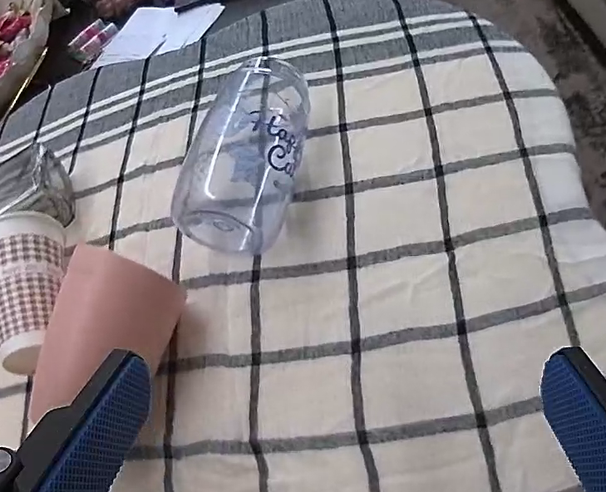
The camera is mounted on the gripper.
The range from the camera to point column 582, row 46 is 98.4 cm.
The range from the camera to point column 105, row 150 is 41.4 cm.
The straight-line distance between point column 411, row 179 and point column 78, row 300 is 21.5 cm.
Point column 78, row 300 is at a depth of 25.7 cm.
